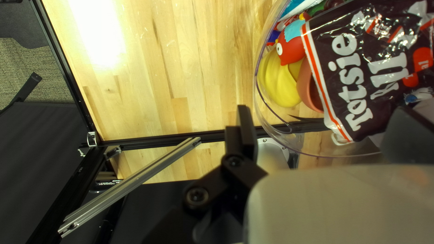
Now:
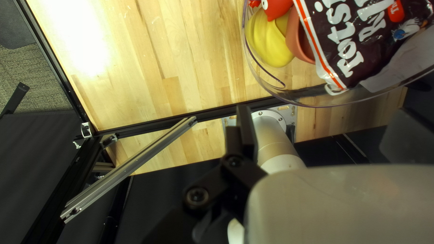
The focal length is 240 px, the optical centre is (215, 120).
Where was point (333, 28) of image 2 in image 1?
[344, 87]
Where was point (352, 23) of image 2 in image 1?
[364, 87]
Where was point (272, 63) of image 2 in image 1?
[280, 103]
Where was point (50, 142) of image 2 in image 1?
[56, 135]
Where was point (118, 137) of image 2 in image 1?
[122, 149]
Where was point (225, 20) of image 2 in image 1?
[240, 49]
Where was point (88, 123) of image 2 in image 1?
[94, 132]
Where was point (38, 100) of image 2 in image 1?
[49, 91]
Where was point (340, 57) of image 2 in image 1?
[349, 112]
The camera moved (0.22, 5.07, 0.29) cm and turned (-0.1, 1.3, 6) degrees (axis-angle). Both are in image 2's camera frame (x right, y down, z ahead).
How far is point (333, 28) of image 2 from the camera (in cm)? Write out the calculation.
Same point in image 1: (344, 87)
Lens distortion: small
Without the rotation = (344, 87) rotated by (0.1, -1.3, -6) degrees = (333, 74)
Parallax in y = 74 − 28 = 46 px
Pixels from centre = 74 − 120 = -46 px
Depth = (focal length × move down − pixels from centre × move ahead) ÷ parallax = (240 × 5.07 − (-46) × 0.29) ÷ 46 = (1216.8 − (-13.34)) ÷ 46 = 1230.14 ÷ 46 = 26.7 cm
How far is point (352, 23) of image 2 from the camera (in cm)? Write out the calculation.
Same point in image 1: (364, 87)
Lens distortion: small
Without the rotation = (364, 87) rotated by (0.1, -1.3, -6) degrees = (352, 72)
Parallax in y = 72 − 23 = 49 px
Pixels from centre = 72 − 120 = -48 px
Depth = (focal length × move down − pixels from centre × move ahead) ÷ parallax = (240 × 5.07 − (-48) × 0.29) ÷ 49 = (1216.8 − (-13.92)) ÷ 49 = 1230.72 ÷ 49 = 25.1 cm
